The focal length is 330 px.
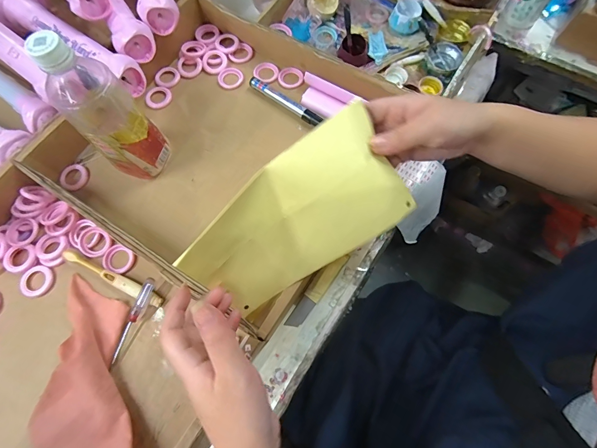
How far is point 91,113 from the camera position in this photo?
32.4 centimetres

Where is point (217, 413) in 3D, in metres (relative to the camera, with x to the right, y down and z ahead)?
(-0.054, 0.125, 0.215)

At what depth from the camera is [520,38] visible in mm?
503

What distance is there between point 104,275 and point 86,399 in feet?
0.427

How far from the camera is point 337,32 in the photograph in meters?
0.507

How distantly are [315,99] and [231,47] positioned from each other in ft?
0.526

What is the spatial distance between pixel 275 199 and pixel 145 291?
0.203 m

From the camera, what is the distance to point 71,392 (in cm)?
33.0

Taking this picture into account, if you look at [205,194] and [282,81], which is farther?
[282,81]

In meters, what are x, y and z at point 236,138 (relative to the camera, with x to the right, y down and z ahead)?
(-0.088, -0.121, 0.464)

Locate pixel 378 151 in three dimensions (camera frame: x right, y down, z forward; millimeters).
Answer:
(73, -66, 300)

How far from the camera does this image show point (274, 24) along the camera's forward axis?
1.613 ft

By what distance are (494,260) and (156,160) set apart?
109.2cm

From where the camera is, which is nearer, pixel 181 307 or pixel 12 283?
pixel 181 307

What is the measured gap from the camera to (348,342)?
1.546ft

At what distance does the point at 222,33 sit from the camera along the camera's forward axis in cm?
51.8

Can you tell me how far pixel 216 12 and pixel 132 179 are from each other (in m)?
0.281

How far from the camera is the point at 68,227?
16.17 inches

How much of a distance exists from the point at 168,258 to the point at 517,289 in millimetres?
1100

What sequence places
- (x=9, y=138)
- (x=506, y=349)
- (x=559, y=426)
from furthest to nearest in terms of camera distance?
(x=9, y=138) → (x=506, y=349) → (x=559, y=426)

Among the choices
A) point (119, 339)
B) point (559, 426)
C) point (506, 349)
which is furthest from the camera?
point (119, 339)

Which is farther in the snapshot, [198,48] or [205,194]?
[198,48]

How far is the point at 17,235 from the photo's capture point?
40.7 cm
